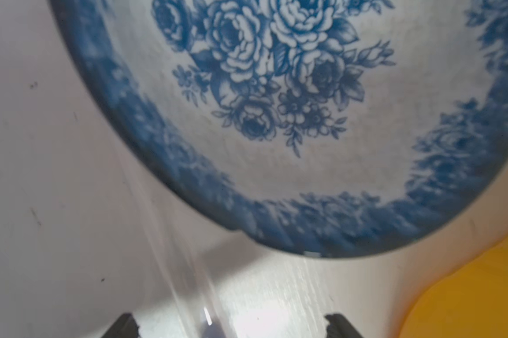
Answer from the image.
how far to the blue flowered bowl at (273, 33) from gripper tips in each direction I'd say 0.9 inches right, 2.9 inches up and 2.0 inches forward.
